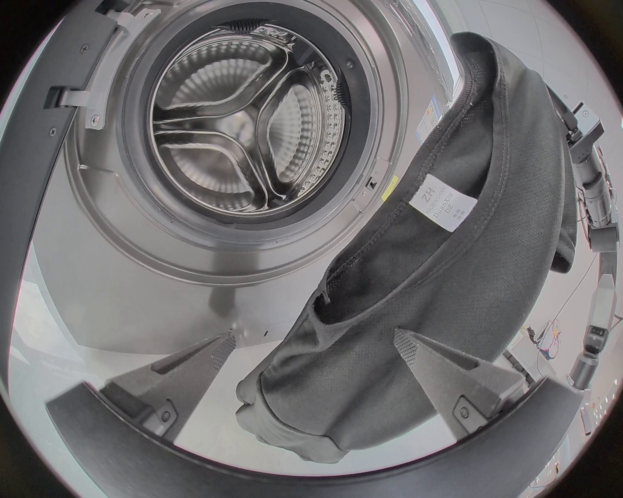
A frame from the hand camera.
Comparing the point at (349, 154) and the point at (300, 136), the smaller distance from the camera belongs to the point at (349, 154).
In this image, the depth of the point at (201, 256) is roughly 20.5 centimetres.
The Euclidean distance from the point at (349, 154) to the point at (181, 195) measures 26.2 centimetres.
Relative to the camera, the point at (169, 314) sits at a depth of 20.7 centimetres.
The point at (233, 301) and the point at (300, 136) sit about 48.2 centimetres from each other.
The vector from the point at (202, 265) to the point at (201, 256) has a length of 1.5 centimetres.
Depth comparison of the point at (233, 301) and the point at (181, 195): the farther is the point at (233, 301).
